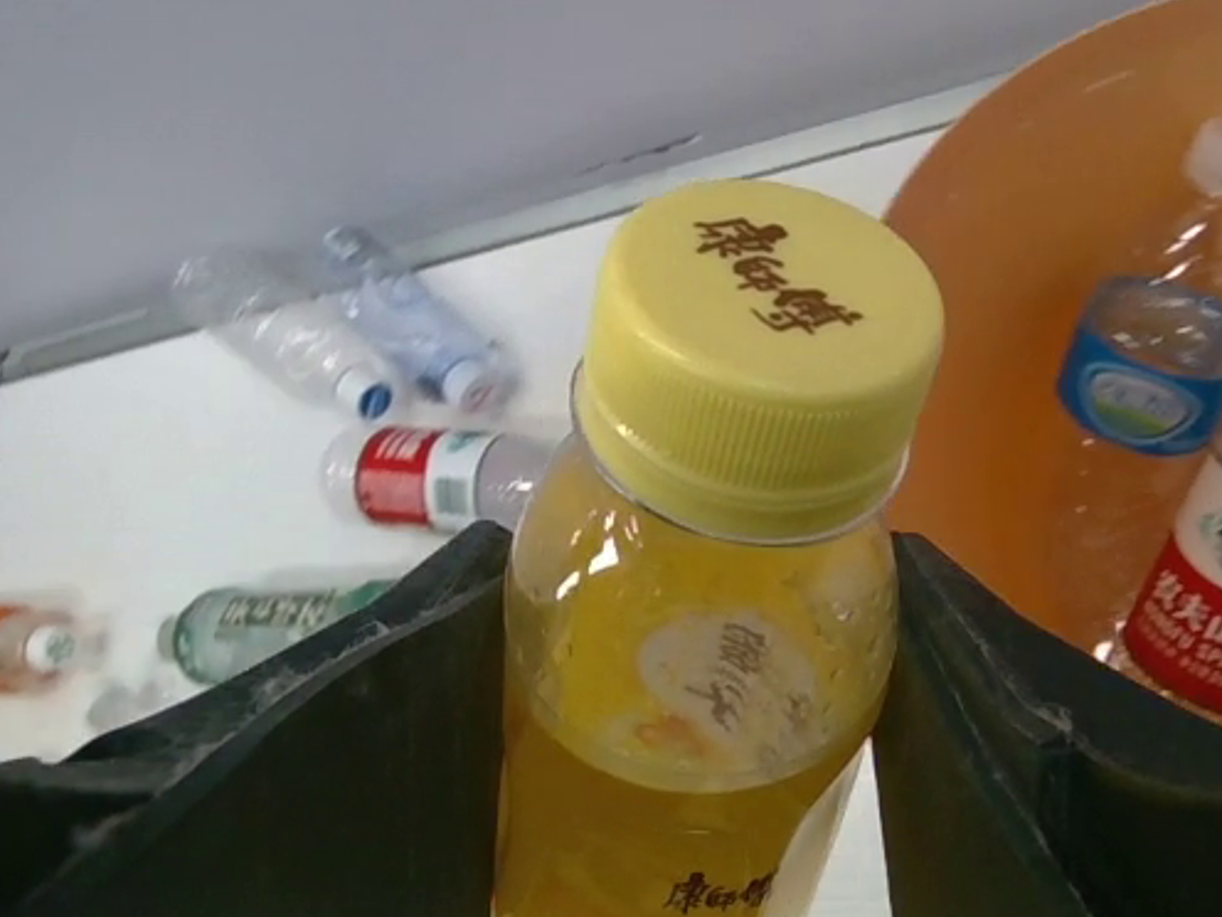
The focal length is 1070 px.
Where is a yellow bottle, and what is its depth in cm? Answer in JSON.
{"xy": [703, 563], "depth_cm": 9.8}
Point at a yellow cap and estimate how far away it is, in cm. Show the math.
Pixel: (762, 353)
Edge pixels: (592, 320), (922, 403)
Size in pixels = sqrt((922 - 592)^2 + (403 - 320)^2) = 340 px
Physical size ≈ 3.0 cm
Depth = focal length * physical size / size in pixels = 1070 * 3.0 / 340 = 9.4 cm
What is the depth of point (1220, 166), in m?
0.344
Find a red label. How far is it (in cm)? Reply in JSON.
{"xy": [1210, 642], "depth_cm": 39.7}
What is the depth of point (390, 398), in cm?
68.1
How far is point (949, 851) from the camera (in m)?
0.088
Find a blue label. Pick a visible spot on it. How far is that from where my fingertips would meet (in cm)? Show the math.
Where the fingertips would meet: at (696, 540), depth ≈ 14.9 cm
Blue label: at (1146, 407), depth ≈ 38.6 cm
Ahead = object depth - fingertip depth = 38.6 - 14.9 = 23.7 cm
Right of the fingertips ≈ 16.0 cm
Down from the fingertips ≈ -1.9 cm
Total distance = sqrt(ahead^2 + right^2 + down^2) = sqrt(23.7^2 + 16.0^2 + (-1.9)^2) = 28.7 cm
